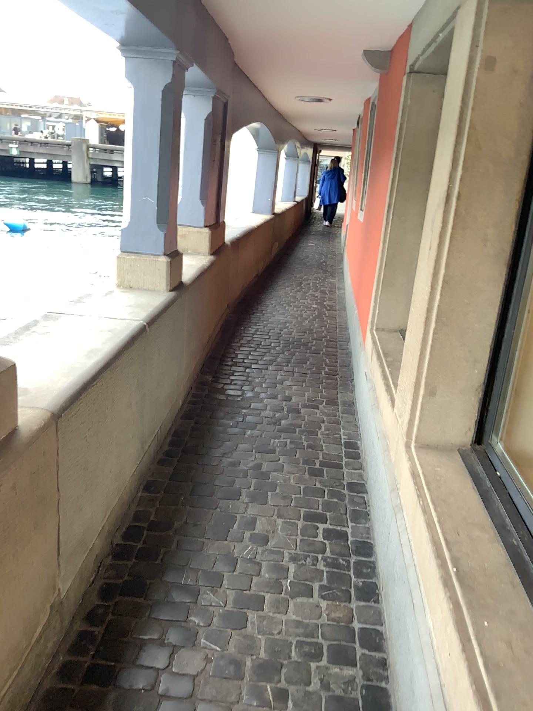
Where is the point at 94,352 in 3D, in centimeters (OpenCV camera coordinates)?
(-57, 2, 196)

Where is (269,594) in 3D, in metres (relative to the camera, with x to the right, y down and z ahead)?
(0.01, 0.82, 1.97)

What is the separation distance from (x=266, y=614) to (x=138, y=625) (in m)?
0.40

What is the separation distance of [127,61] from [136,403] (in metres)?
1.59

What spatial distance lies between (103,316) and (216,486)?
88cm

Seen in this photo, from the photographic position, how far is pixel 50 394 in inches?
62.6

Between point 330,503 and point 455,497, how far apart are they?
0.95 meters

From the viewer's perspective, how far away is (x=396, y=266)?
334cm

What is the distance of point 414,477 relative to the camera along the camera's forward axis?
5.95 feet

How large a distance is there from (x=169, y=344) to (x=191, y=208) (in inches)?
62.1

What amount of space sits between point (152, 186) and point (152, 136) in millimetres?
231

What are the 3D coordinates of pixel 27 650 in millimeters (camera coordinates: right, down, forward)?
(-618, 786, 1542)

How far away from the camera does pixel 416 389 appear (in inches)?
77.0

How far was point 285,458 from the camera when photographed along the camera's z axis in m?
2.89

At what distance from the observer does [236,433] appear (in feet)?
10.3

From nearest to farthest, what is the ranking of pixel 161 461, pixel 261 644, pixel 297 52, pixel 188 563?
pixel 261 644 < pixel 188 563 < pixel 161 461 < pixel 297 52

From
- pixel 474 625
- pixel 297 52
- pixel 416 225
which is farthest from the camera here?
pixel 297 52

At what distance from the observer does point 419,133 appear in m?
3.04

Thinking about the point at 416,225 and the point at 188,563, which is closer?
the point at 188,563

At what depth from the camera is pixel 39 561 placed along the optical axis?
153cm

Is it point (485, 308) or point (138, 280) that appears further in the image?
point (138, 280)

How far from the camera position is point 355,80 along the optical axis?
456 cm
